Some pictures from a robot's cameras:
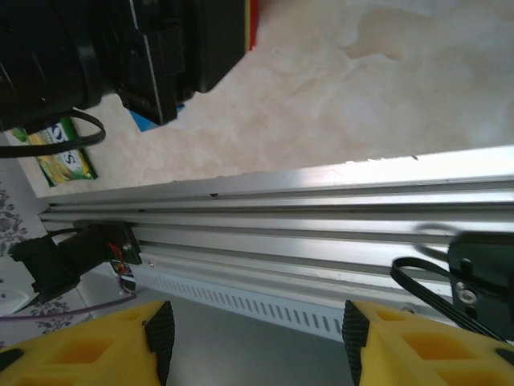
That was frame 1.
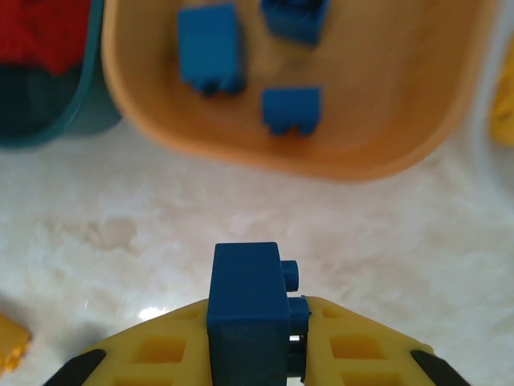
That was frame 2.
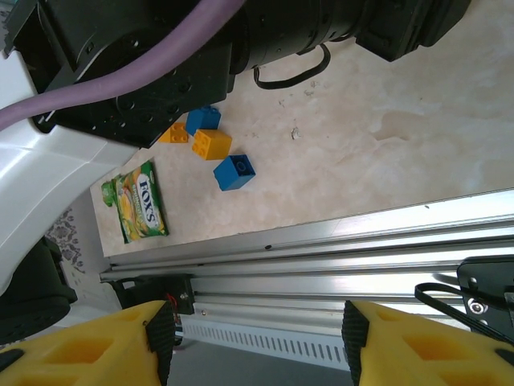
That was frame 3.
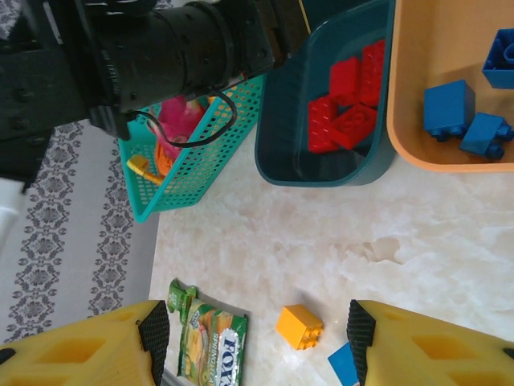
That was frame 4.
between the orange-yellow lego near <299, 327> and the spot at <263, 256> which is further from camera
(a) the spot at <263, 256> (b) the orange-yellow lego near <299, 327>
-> (a)
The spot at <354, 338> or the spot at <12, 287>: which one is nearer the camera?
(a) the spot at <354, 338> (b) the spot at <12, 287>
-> (a)
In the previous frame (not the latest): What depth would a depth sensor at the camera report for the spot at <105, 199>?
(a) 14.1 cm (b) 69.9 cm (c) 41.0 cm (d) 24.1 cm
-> (b)
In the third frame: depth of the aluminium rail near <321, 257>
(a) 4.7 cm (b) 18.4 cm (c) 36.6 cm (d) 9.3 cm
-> (c)
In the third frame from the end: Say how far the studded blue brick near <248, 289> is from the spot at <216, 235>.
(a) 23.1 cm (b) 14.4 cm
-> (b)
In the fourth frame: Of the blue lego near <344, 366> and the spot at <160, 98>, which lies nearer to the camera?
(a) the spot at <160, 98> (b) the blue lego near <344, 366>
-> (a)
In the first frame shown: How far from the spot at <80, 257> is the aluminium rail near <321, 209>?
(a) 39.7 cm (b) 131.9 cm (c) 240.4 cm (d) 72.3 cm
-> (a)
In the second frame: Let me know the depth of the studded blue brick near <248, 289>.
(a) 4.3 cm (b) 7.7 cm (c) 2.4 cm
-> (b)
